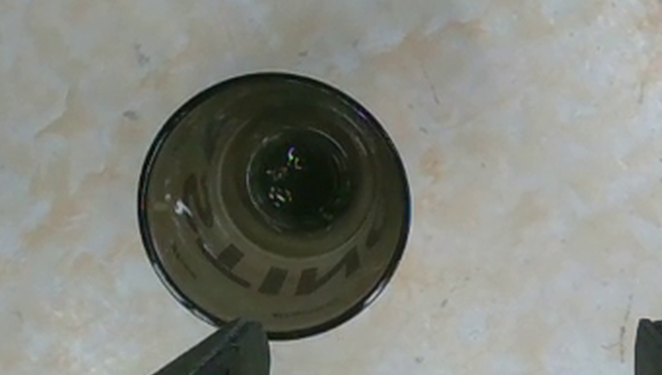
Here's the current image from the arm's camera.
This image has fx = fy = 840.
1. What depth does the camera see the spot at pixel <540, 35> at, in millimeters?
Approximately 361 millimeters.
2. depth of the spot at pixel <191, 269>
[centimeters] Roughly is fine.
Approximately 30 centimeters.
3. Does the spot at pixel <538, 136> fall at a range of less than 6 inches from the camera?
No.
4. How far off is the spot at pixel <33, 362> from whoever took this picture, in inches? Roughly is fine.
Approximately 15 inches.
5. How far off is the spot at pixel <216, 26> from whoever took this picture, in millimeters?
Approximately 369 millimeters.
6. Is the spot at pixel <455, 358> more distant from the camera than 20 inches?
No.
